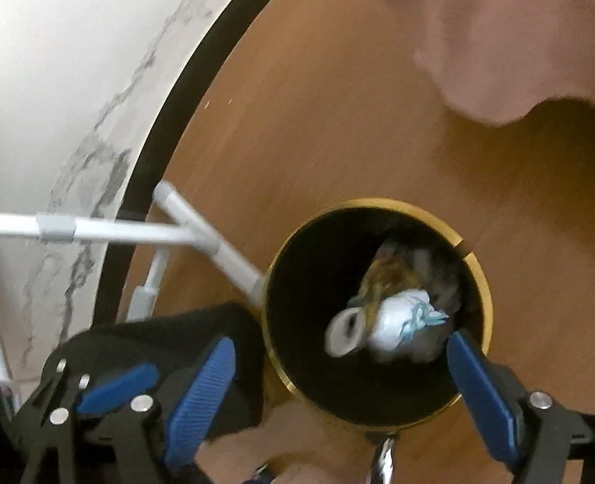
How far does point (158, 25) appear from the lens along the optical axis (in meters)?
0.646

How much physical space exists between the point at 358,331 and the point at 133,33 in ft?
2.768

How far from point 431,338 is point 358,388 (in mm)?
138

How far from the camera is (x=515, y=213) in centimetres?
47.0

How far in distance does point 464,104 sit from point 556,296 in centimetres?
37.9

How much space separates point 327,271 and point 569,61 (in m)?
0.435

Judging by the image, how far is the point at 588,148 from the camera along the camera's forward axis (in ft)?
1.290

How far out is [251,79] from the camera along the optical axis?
80.9 centimetres

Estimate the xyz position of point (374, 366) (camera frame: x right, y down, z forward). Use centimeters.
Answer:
(11.5, 19.3, 46.0)

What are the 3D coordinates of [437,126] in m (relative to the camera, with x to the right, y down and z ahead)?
(0.264, -0.229, 0.553)

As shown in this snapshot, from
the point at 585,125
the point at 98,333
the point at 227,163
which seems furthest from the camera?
the point at 227,163

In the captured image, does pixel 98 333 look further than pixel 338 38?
No

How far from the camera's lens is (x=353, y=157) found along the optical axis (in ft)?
2.091

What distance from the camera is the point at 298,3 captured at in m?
0.763

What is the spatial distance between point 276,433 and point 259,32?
110.0cm

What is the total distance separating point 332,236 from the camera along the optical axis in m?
0.435

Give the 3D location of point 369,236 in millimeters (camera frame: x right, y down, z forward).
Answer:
(120, -9, 524)

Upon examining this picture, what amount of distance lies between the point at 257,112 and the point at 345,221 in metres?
0.520

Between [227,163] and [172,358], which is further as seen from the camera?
[227,163]

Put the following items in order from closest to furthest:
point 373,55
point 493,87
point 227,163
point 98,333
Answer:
point 493,87 → point 98,333 → point 373,55 → point 227,163

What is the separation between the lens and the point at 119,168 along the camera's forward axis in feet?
2.713

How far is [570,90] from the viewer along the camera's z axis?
20.3cm
